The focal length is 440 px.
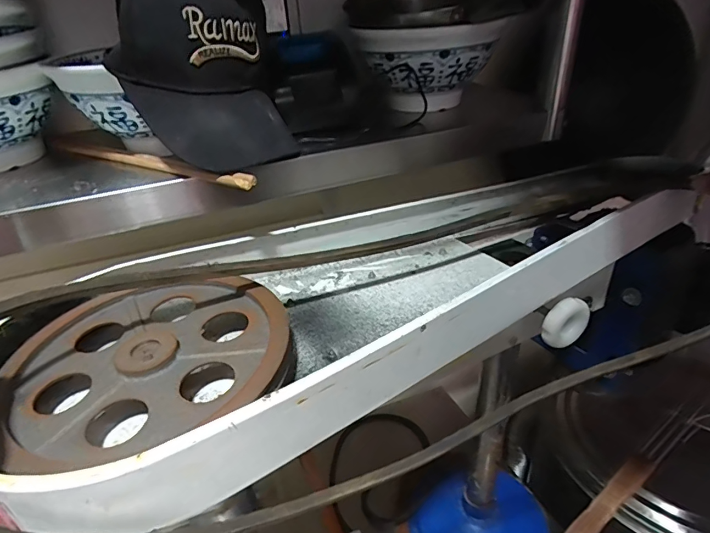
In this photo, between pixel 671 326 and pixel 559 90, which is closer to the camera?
pixel 559 90

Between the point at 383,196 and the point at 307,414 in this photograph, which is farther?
the point at 383,196

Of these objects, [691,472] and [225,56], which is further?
[691,472]

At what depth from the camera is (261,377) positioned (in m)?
0.314

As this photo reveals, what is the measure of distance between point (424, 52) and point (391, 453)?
788 mm

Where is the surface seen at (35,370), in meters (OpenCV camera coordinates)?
(-0.264, 0.087, 0.349)

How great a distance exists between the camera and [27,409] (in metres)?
0.315

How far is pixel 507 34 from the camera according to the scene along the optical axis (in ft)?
2.027

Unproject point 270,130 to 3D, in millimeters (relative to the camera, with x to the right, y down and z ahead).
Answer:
(-87, -135, 455)

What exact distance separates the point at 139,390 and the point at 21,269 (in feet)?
1.874

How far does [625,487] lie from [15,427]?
887mm

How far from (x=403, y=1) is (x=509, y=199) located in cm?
30.9

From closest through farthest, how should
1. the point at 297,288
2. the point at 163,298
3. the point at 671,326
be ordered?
the point at 163,298 → the point at 297,288 → the point at 671,326

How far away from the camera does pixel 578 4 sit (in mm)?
544

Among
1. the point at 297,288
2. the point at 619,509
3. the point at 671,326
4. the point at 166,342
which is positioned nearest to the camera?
the point at 166,342

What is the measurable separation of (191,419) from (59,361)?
0.155 m

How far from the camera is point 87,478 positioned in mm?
225

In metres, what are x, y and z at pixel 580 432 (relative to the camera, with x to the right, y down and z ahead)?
(0.432, 0.323, 0.826)

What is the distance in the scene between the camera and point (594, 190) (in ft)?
2.042

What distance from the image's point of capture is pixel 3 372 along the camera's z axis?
0.339 m

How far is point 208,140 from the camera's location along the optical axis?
1.378ft

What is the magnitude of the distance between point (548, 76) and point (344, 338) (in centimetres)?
43.9

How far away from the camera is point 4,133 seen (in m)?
0.479
